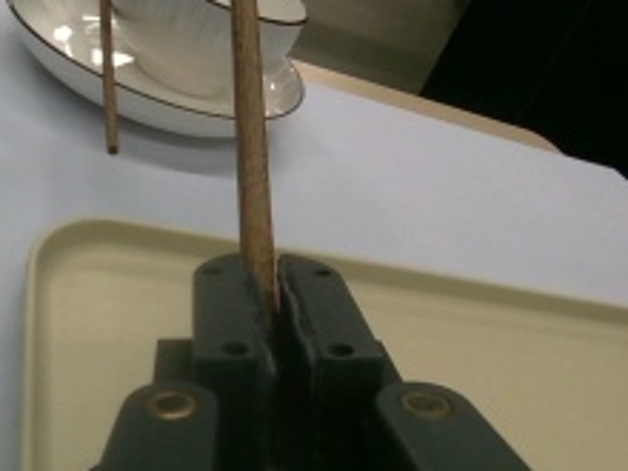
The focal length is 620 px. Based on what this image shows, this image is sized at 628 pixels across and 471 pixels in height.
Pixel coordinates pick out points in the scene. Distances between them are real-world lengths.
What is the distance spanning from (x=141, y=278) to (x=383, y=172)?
0.233m

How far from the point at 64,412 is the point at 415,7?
1868mm

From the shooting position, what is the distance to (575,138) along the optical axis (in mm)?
1446

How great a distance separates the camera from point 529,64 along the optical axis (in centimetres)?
151.1

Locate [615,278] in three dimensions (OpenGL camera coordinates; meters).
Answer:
(0.202, -0.030, -0.463)

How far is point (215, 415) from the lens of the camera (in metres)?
0.067

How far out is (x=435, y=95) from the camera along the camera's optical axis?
1.544 metres

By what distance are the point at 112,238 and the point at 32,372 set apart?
0.080 metres

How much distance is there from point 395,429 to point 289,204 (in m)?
0.273

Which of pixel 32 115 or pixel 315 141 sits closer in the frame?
pixel 32 115

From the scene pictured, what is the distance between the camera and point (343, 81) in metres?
0.609

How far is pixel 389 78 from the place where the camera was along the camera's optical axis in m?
2.004

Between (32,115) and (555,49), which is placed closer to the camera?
(32,115)

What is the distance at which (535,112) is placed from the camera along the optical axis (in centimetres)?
155.7

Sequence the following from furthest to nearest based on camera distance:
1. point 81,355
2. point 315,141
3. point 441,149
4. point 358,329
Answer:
point 441,149
point 315,141
point 81,355
point 358,329

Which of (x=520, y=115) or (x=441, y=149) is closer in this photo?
(x=441, y=149)

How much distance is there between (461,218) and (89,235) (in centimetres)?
26.6

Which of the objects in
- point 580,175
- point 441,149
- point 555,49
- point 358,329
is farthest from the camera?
point 555,49

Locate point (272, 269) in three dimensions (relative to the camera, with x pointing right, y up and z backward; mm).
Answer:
(-8, -6, -110)

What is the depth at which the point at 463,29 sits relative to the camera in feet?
4.808

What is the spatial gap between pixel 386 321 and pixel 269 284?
18.8cm

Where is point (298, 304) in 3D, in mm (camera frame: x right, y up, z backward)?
(-3, -10, -94)

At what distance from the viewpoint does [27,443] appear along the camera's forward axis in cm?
14.7
